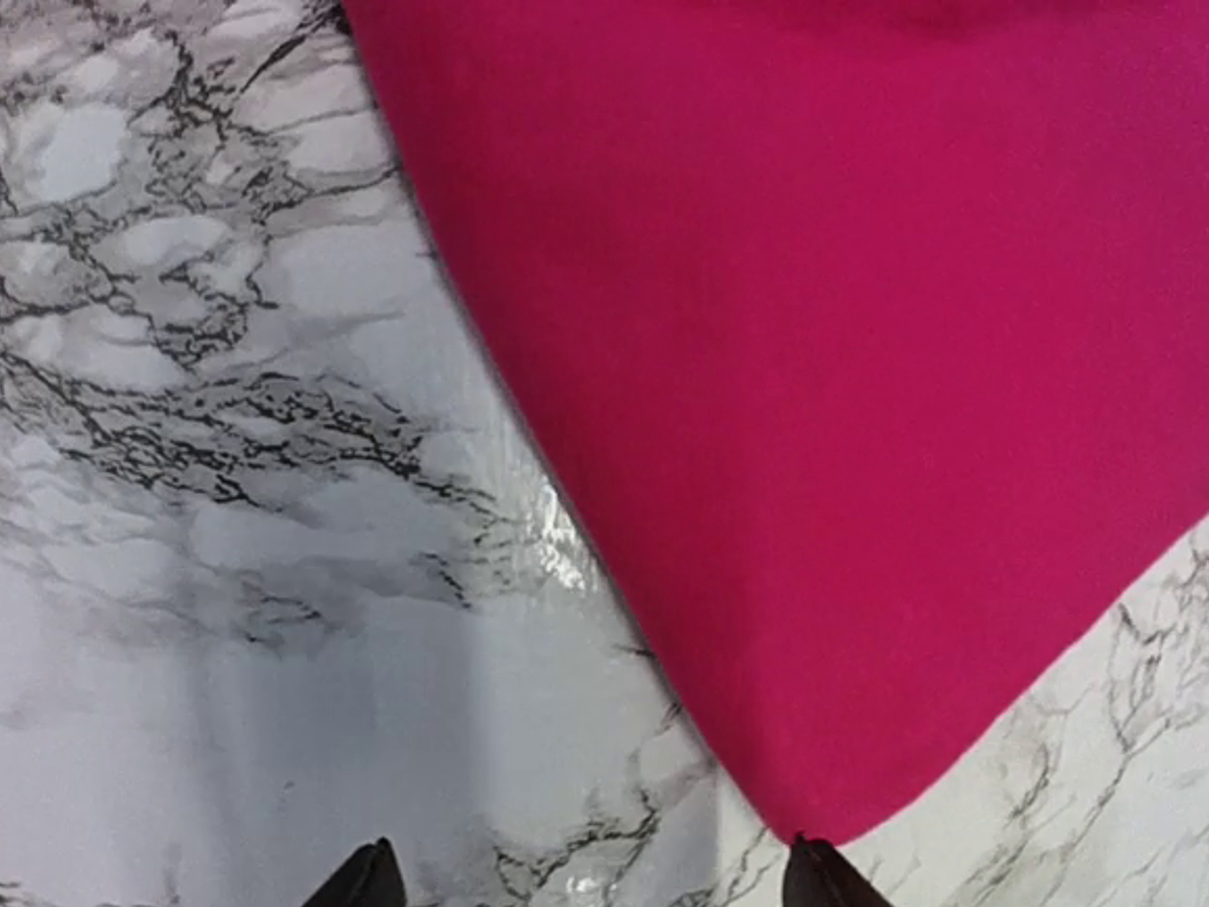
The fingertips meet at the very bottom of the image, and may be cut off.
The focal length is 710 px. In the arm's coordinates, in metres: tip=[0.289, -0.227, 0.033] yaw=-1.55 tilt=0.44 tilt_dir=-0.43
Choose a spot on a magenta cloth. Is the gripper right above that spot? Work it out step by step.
Magenta cloth: at (855, 293)
Going straight down, the gripper lands at: (565, 809)
Error right in the picture ≈ 0.056 m
Error up in the picture ≈ 0.092 m
Picture right, in the arm's axes = (cos(yaw), sin(yaw)) = (cos(-1.55), sin(-1.55)) = (0.021, -1.000)
Picture up, in the arm's axes = (-sin(yaw), cos(yaw)) = (1.000, 0.021)
Move = error right × picture right + error up × picture up = 0.056 × (0.021, -1.000) + 0.092 × (1.000, 0.021) = (0.093, -0.054) m
Target = tip + move = (0.289, -0.227) + (0.093, -0.054) = (0.382, -0.281) m
Length of the move = √(0.093² + (-0.054)²) = 0.108 m
Lined up (within 0.02 m)? 0.108 ≥ 0.02, so no
